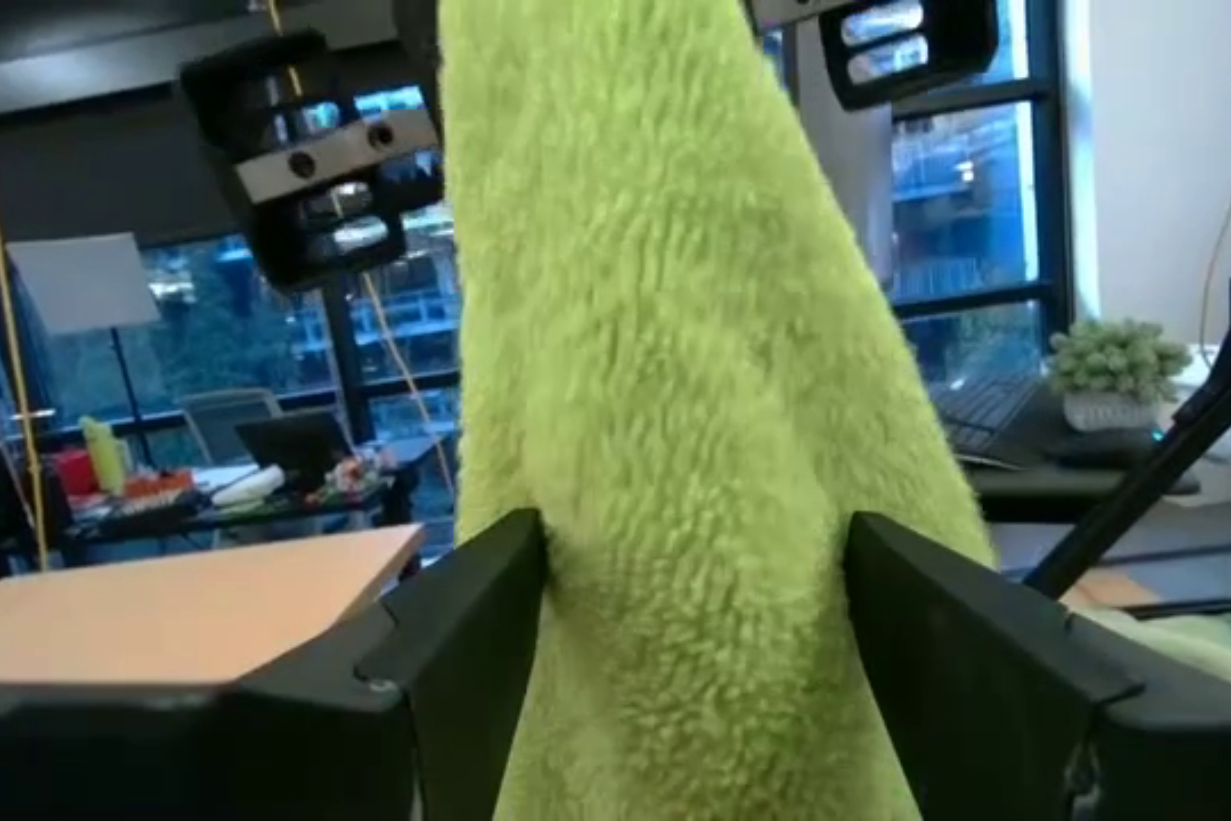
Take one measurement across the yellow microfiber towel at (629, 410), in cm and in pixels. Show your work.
Real size: about 6.8 cm
Opposite edges: (464, 416), (926, 400)
Size in the image = sqrt((926 - 464)^2 + (416 - 400)^2) = 462 px
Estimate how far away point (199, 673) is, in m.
0.77
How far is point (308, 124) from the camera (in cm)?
18.2
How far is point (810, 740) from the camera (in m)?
0.10
